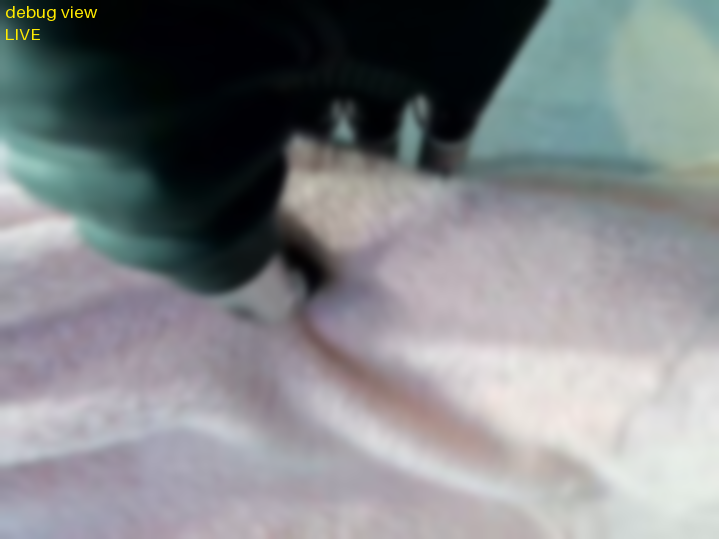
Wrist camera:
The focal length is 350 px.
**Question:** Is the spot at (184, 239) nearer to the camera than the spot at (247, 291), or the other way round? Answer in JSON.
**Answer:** {"estimate": "spot at (184, 239)"}

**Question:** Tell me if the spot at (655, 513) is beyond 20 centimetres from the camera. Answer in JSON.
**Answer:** {"estimate": false}

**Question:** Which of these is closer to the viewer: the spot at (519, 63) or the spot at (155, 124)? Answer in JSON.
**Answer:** {"estimate": "spot at (155, 124)"}

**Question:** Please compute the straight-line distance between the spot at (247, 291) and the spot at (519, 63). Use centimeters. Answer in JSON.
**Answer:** {"estimate_cm": 17.8}

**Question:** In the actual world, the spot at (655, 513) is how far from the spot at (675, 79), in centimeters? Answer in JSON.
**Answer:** {"estimate_cm": 20.7}

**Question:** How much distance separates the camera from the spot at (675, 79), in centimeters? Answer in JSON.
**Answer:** {"estimate_cm": 18.1}

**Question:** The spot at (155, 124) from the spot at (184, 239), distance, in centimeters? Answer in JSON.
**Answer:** {"estimate_cm": 2.2}

